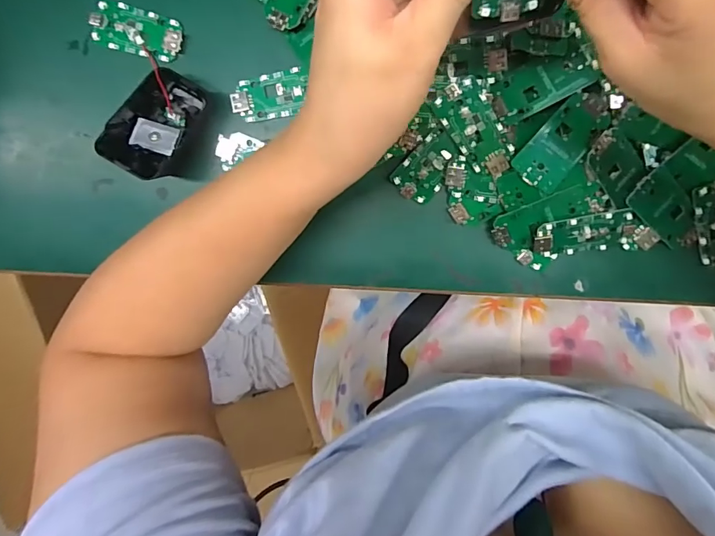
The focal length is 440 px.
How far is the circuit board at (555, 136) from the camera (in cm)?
27.5
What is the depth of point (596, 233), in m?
0.288
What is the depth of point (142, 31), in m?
0.297
